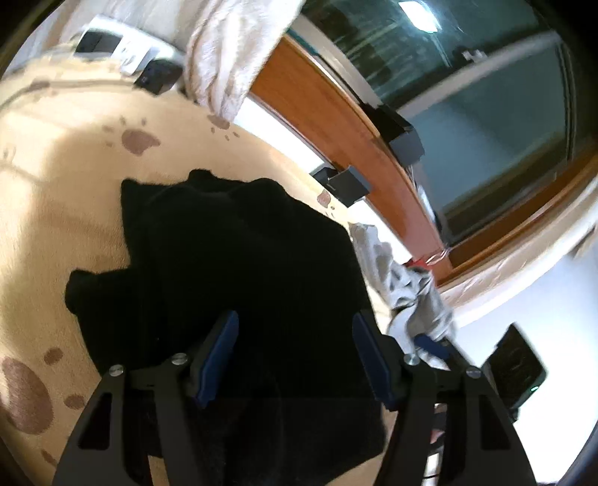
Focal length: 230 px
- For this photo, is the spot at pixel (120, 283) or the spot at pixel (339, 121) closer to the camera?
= spot at pixel (120, 283)
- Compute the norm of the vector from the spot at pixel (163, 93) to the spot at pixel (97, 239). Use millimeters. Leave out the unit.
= 237
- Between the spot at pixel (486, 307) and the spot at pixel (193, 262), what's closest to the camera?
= spot at pixel (193, 262)
